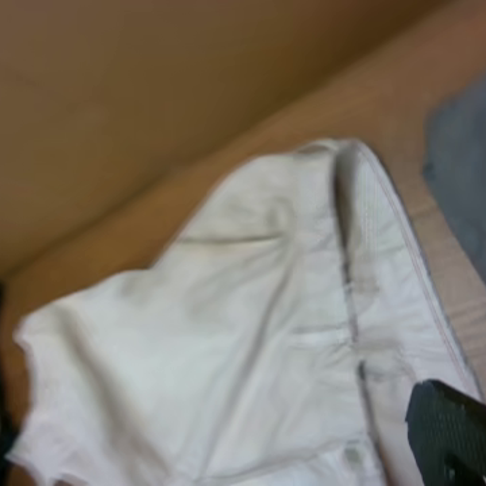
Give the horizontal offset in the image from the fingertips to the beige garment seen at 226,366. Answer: 2.2 centimetres to the right.
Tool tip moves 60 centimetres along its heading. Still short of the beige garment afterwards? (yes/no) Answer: No.
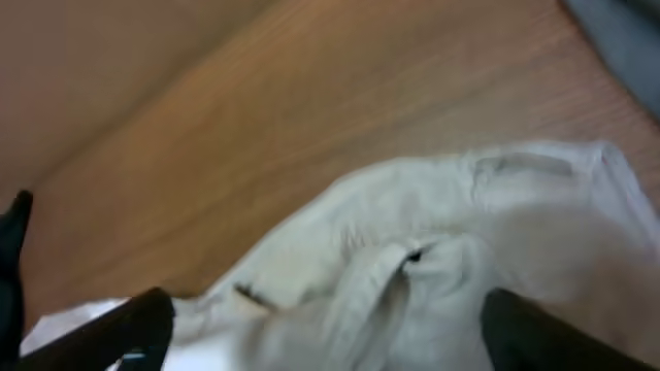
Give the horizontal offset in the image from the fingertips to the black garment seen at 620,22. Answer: 13.3 centimetres to the right.
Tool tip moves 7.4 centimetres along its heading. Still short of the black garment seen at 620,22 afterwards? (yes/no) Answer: Yes.
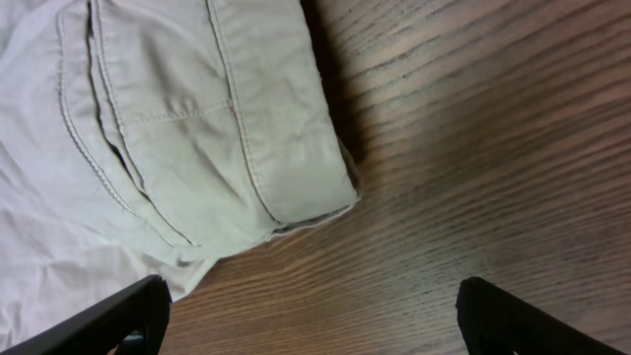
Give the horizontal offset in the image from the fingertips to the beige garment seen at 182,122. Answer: 6.9 centimetres to the left.
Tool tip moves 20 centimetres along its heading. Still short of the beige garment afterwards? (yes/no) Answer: No.
